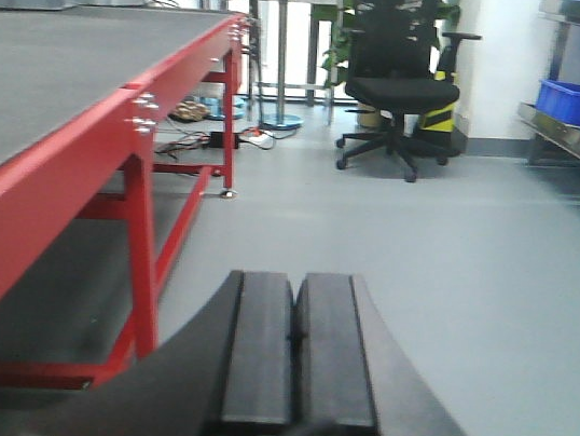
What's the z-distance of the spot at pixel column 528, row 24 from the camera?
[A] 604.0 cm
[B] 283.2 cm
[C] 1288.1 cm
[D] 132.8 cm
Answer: [B] 283.2 cm
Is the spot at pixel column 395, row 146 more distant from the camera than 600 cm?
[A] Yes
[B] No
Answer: [B] No
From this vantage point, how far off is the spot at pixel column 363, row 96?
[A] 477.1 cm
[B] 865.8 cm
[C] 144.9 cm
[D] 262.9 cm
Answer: [D] 262.9 cm
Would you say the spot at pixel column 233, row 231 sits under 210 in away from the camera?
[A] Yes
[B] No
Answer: [A] Yes
